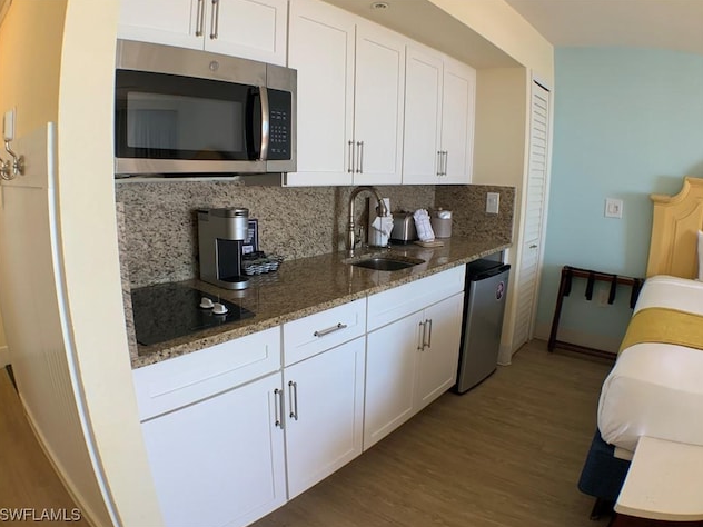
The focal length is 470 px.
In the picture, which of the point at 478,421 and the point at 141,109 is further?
the point at 478,421

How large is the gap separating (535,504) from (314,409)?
1.09 m

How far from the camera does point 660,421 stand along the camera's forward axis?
1702 millimetres

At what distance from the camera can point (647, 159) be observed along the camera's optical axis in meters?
3.37

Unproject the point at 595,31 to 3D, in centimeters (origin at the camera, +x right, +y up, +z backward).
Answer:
(159, 151, -304)

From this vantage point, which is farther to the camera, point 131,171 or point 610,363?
point 610,363

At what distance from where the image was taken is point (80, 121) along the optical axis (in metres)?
1.04

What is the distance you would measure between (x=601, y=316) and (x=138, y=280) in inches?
132

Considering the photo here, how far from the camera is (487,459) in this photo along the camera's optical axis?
2338mm

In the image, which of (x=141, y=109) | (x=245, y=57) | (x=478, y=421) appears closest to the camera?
(x=141, y=109)

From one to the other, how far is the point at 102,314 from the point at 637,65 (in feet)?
12.3

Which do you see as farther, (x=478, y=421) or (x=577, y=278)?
(x=577, y=278)

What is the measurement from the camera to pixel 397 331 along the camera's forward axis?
7.37ft

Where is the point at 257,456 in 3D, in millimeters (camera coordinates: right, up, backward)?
(-333, -684, -1658)

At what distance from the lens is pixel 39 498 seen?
2.01 metres

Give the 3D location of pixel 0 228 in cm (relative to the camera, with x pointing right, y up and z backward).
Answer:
(-160, 16, -213)

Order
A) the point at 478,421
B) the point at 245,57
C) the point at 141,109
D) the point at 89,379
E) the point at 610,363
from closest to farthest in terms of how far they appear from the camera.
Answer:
the point at 89,379
the point at 141,109
the point at 245,57
the point at 478,421
the point at 610,363

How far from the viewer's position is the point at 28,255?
147cm

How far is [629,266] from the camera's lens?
3.53 m

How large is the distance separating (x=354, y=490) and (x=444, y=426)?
2.42ft

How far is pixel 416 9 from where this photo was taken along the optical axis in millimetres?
2092

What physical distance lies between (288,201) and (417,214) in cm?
103

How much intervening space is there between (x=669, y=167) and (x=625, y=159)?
0.28 metres
